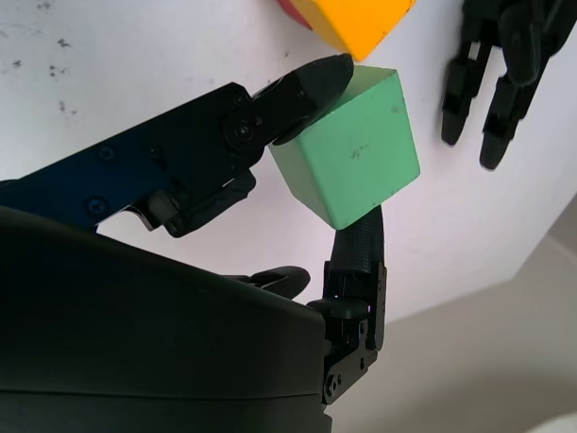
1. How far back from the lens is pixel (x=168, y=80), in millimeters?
Around 274 mm.
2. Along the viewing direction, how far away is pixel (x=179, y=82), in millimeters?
Around 279 mm.
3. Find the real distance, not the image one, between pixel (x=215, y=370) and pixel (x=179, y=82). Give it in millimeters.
Around 256 mm.
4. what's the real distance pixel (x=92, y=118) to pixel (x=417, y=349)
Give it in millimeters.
Around 841 mm.
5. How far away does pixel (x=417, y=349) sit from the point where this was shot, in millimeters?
Around 868 mm.
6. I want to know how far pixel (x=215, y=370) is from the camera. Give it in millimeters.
Around 67 mm.
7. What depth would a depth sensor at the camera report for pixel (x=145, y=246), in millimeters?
Around 365 mm.
